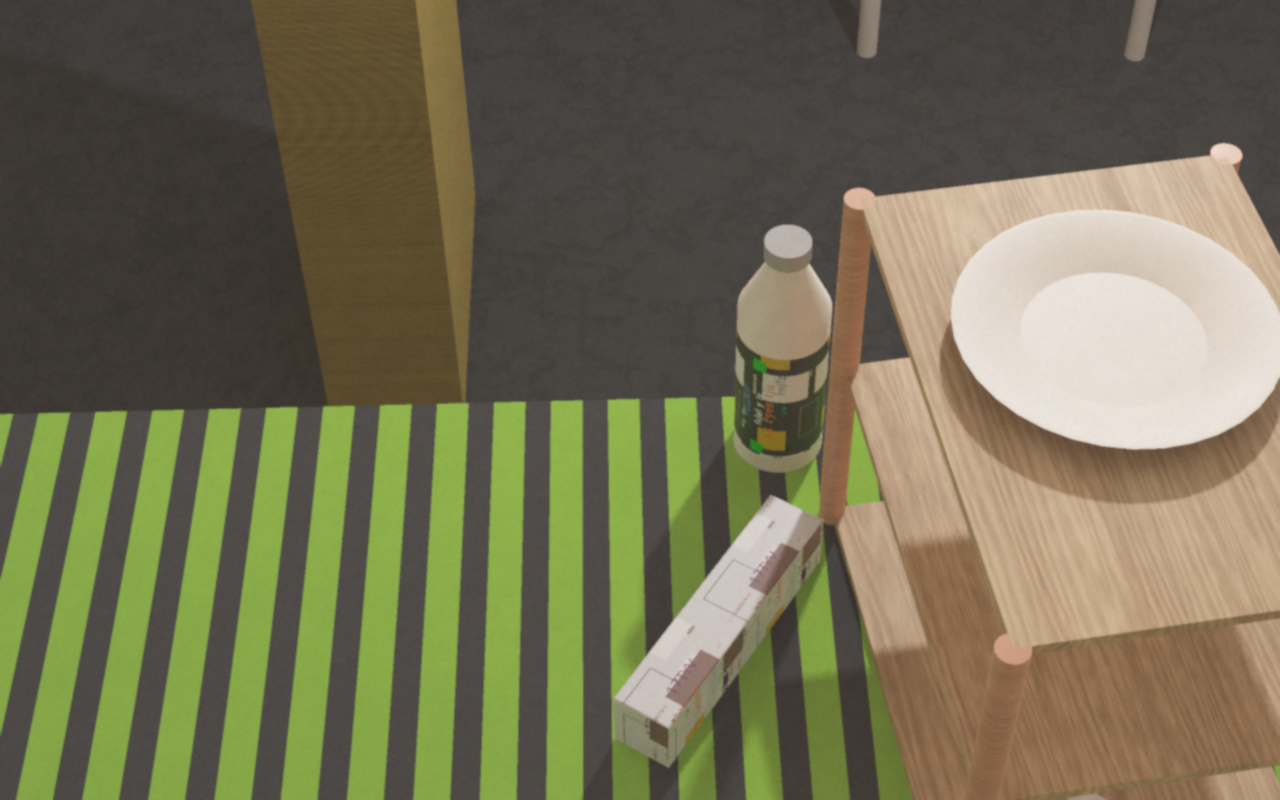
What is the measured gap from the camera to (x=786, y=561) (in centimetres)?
132.1

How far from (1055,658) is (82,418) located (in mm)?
714

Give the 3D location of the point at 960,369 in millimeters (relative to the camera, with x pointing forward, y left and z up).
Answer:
(1098, -169, 16)

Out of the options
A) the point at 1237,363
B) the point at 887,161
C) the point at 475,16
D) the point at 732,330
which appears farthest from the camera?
the point at 475,16

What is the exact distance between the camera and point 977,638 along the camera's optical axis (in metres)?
1.155

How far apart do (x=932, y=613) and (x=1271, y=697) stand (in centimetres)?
18.7

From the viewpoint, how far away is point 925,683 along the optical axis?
4.277 feet

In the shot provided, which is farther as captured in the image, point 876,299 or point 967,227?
point 876,299

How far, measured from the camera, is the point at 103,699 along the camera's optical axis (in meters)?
1.313

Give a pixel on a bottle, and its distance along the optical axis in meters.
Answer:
[782,356], 1.341 meters

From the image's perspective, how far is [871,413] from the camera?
49.84 inches

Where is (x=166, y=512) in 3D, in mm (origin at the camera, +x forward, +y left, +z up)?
(1412, 321, -76)

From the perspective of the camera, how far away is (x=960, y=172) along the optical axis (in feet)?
9.191

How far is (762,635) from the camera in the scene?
1.331 metres

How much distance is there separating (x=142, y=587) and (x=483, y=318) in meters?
1.289

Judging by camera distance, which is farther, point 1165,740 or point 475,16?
point 475,16

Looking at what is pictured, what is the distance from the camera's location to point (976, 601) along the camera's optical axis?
46.13 inches

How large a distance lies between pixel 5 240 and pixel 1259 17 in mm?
1787
